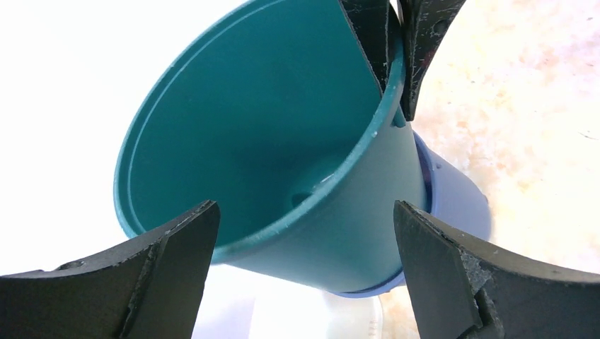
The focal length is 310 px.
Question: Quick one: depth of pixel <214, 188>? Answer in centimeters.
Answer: ~34.9 centimeters

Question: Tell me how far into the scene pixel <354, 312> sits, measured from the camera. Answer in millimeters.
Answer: ~608 millimeters

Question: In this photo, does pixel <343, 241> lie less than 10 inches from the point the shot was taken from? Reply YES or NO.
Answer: YES

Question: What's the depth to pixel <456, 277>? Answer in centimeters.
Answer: ~8.8 centimeters

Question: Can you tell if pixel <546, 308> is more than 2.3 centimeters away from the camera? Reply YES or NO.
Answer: YES

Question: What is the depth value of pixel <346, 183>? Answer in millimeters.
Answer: ~158 millimeters

